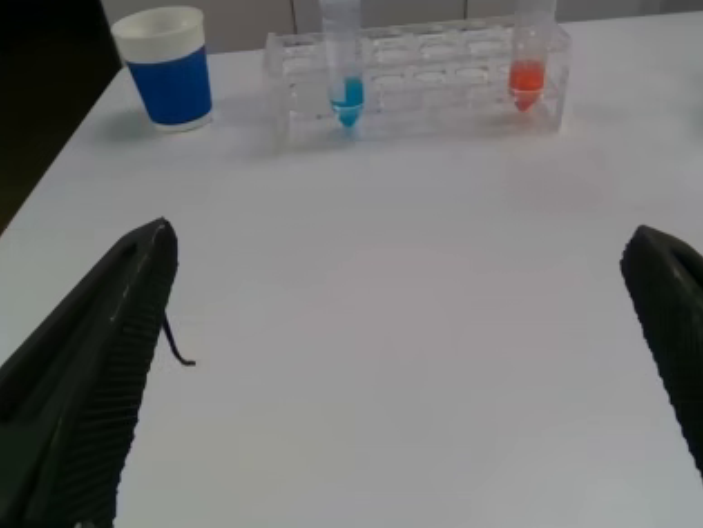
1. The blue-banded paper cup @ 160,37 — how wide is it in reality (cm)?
~6.3 centimeters
